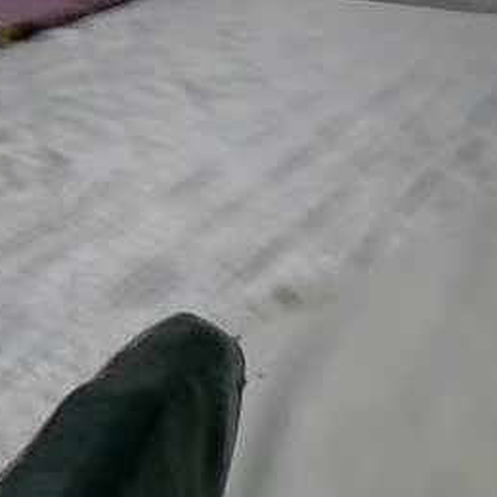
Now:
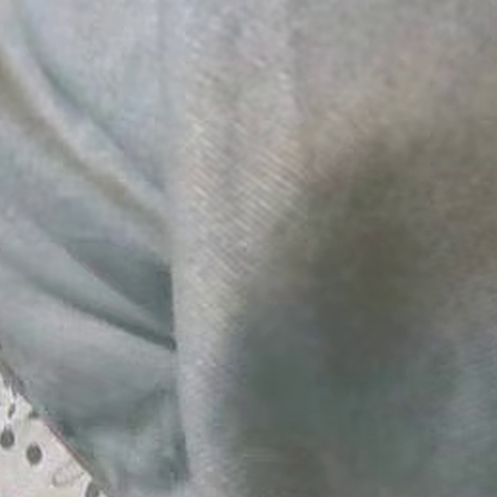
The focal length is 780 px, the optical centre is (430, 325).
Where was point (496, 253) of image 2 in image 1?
out of view
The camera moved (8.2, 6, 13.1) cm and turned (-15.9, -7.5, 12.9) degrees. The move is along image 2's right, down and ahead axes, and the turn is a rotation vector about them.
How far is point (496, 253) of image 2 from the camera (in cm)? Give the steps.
In image 1: out of view, so can't triangulate
Depth by eye ≈ 5.8 cm
